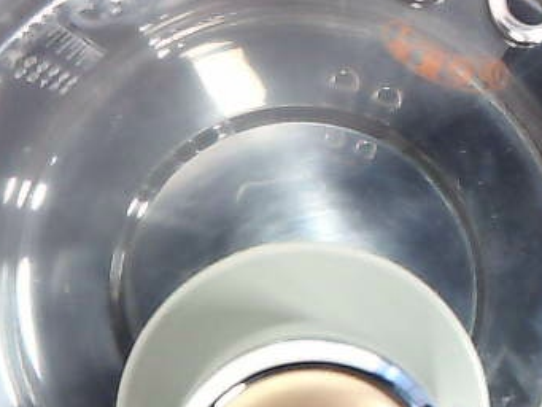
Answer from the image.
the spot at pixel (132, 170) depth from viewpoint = 0.242 m.
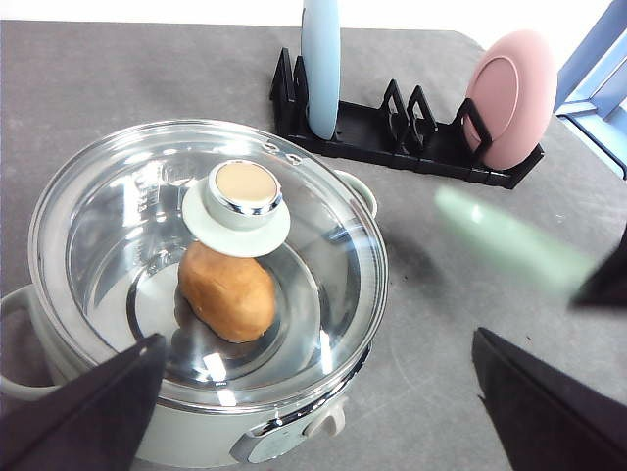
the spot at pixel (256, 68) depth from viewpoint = 0.719 m.
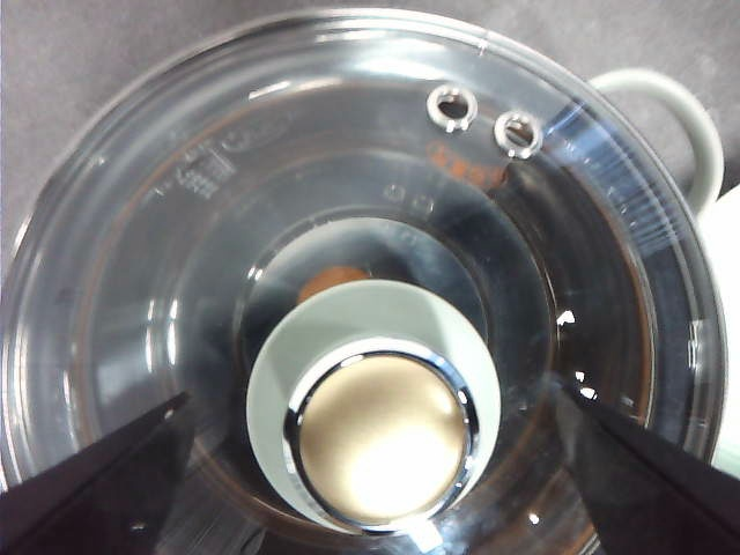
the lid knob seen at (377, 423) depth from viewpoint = 0.120 m.
